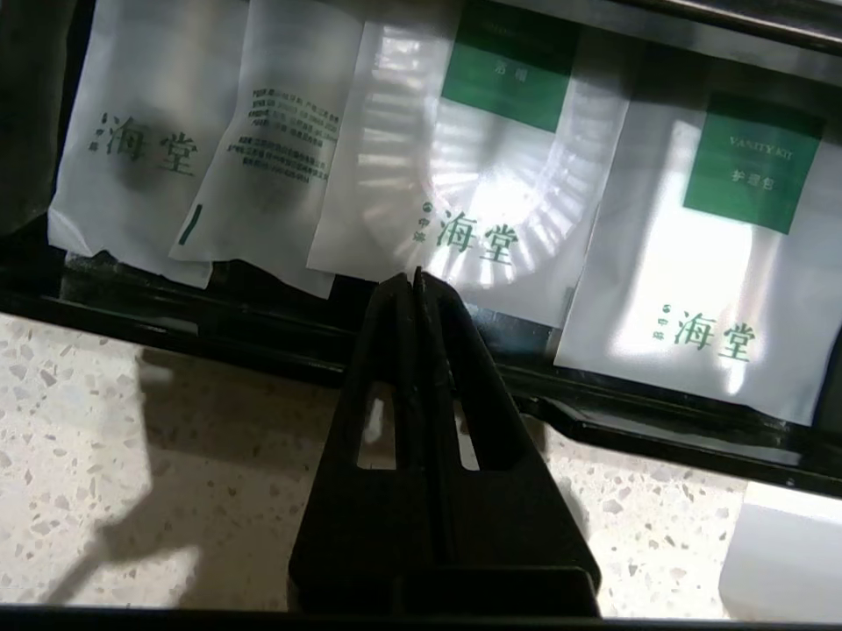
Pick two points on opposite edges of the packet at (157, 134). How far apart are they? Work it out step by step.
Physical span ~ 3.4 cm
Endpoints: (70, 122), (216, 143)
Apparent span = sqrt((216 - 70)**2 + (143 - 122)**2) = 148 px
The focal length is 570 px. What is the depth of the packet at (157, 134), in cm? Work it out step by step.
Depth = focal length * physical span / apparent span = 570 * 3.4 / 148 = 13.1 cm
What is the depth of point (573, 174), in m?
0.137
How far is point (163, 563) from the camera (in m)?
0.165
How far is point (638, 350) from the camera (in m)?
0.142
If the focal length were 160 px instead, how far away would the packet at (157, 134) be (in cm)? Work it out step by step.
Depth = focal length * physical span / apparent span = 160 * 3.4 / 148 = 3.7 cm
